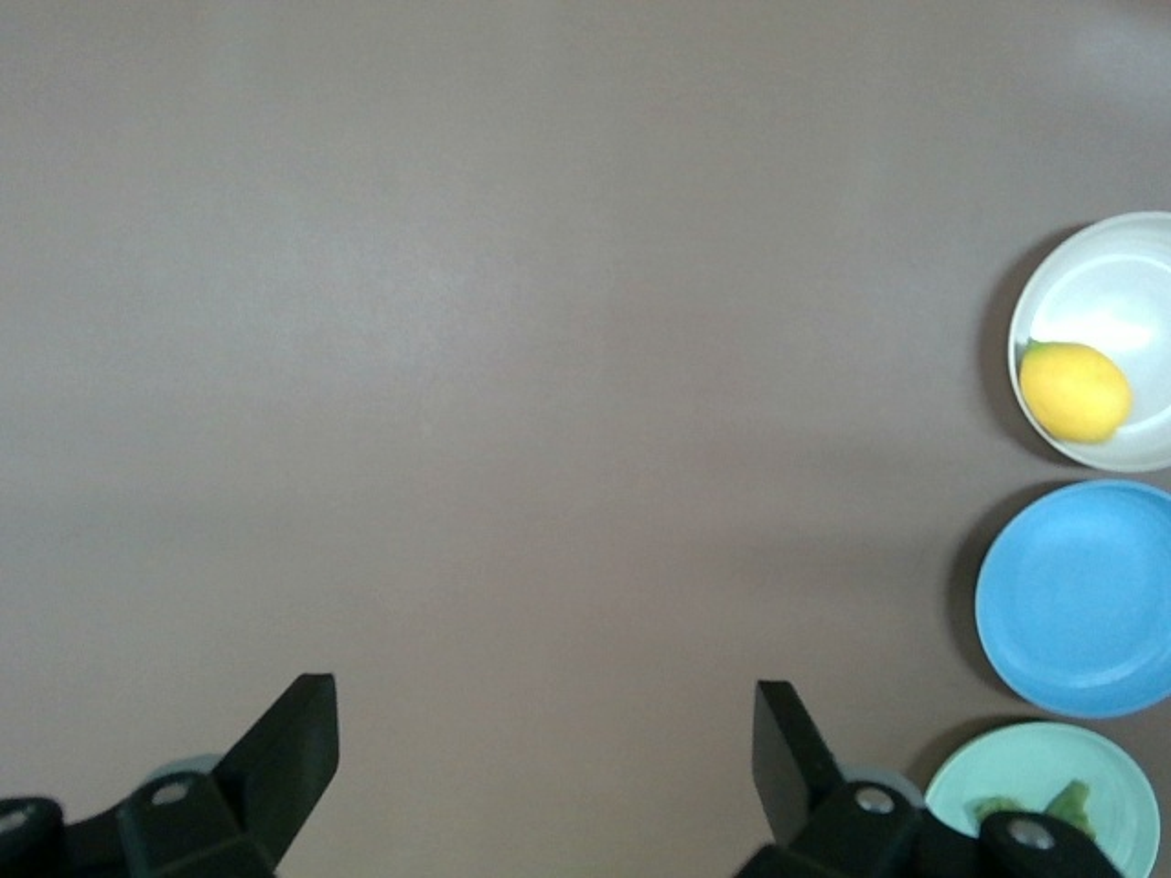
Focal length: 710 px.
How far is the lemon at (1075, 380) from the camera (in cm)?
53.8
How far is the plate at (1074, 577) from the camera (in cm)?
59.3
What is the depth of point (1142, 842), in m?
0.595
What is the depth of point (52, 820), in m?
0.098
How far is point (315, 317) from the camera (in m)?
0.592
